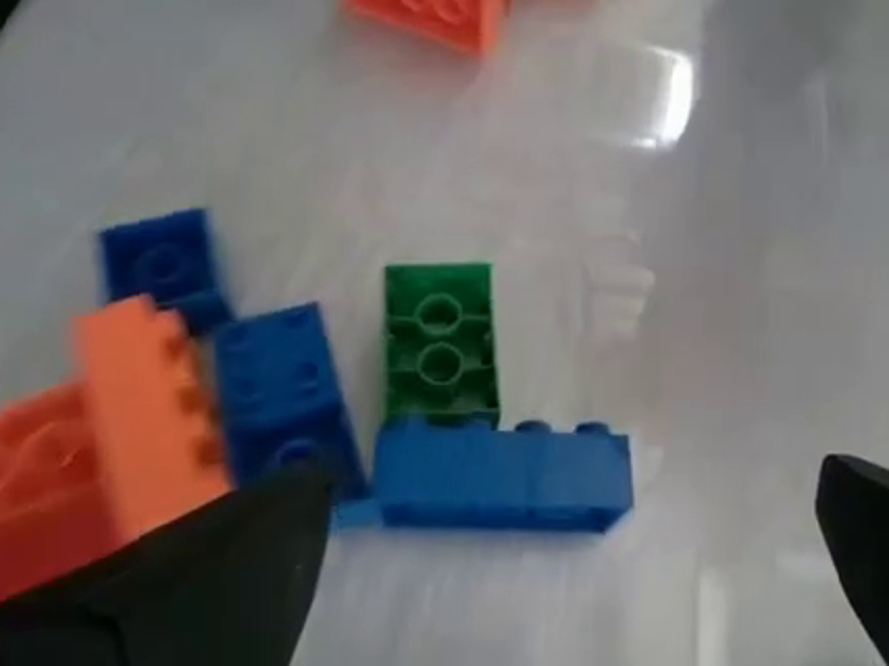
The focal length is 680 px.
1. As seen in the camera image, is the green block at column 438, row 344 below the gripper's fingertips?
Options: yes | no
no
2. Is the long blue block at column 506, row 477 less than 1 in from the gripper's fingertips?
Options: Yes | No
No
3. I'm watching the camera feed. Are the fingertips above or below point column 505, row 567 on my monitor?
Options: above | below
above
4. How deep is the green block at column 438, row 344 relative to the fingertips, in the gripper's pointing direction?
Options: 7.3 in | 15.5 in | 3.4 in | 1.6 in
3.4 in
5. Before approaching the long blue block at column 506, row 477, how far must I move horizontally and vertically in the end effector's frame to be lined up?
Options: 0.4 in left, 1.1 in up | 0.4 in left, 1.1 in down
0.4 in left, 1.1 in down
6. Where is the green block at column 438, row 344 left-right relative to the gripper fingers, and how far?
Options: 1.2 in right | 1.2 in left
1.2 in left
